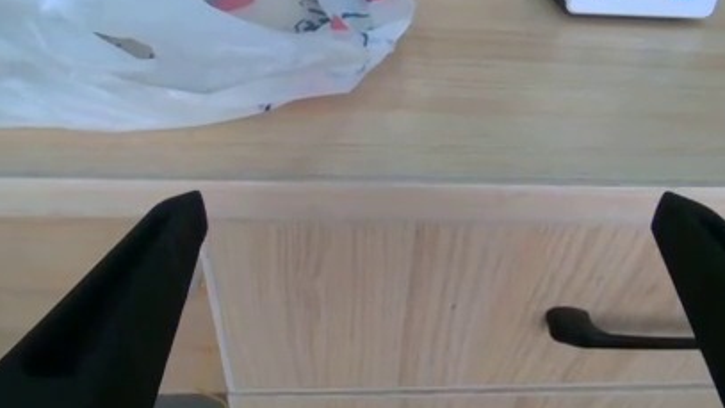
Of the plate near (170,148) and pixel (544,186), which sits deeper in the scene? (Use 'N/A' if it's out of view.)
N/A

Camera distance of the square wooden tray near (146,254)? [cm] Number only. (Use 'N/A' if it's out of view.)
N/A

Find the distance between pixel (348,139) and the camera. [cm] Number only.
23.8

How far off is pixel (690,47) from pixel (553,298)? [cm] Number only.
17.2

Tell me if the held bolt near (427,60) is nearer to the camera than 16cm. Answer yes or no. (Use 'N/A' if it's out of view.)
N/A

